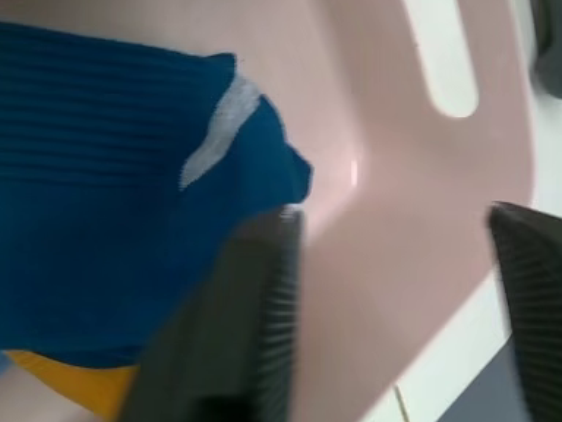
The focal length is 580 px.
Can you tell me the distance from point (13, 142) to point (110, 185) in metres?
0.026

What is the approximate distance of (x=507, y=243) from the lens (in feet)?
0.289

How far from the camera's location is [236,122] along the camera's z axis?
0.174 metres

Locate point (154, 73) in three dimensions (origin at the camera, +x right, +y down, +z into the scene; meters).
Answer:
(-0.035, -0.038, 0.161)

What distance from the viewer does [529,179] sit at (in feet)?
0.703

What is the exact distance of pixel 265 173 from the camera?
0.589 ft

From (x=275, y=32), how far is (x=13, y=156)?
0.129m

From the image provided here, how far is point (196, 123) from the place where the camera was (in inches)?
6.69

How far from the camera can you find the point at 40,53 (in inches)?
5.82

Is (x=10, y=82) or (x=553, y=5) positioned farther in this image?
(x=553, y=5)

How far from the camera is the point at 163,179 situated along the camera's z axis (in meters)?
0.169

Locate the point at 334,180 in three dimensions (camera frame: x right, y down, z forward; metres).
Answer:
(0.025, -0.014, 0.268)

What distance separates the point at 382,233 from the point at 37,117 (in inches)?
5.53

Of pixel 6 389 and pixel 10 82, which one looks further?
pixel 6 389

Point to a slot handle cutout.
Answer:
(438, 35)

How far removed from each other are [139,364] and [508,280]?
56mm

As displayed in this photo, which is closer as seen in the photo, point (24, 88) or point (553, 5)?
point (24, 88)

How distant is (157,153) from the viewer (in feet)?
0.548
